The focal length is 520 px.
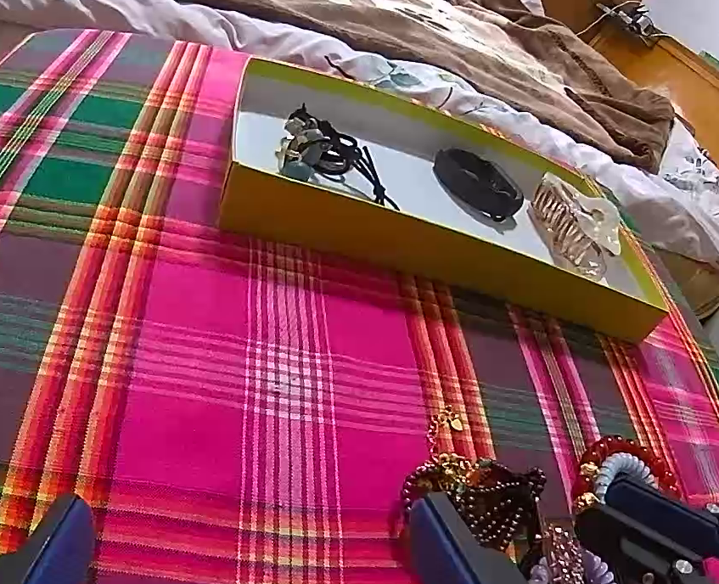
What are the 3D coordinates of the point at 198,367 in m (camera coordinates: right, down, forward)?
(-0.055, 0.025, 0.171)

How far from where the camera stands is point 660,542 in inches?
5.72

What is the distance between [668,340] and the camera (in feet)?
1.159

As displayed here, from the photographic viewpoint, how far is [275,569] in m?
0.132

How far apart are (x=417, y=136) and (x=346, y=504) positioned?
0.276 m

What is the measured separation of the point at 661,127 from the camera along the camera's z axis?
123.8 cm

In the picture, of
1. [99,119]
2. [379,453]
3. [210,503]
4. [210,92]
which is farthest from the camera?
[210,92]

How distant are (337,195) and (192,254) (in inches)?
2.58

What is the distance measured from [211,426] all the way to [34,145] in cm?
17.9

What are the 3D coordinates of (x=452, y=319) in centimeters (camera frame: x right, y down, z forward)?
(4.5, 1.2, 24.8)

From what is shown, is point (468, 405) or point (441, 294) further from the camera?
point (441, 294)

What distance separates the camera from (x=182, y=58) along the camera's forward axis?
1.165 ft

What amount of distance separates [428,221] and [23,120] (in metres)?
0.220

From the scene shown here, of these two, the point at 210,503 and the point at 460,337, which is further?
the point at 460,337

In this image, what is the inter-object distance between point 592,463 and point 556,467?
0.021m

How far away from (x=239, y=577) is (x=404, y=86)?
0.685 m

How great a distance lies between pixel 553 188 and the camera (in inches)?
13.68

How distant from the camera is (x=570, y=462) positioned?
215 millimetres

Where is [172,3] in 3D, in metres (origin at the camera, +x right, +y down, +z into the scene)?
(-0.226, -0.398, 0.595)

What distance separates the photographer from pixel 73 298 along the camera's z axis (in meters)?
0.168

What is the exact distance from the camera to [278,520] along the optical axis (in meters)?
0.143

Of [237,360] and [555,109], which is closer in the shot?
[237,360]

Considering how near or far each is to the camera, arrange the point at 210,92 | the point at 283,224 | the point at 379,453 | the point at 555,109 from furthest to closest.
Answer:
the point at 555,109 → the point at 210,92 → the point at 283,224 → the point at 379,453
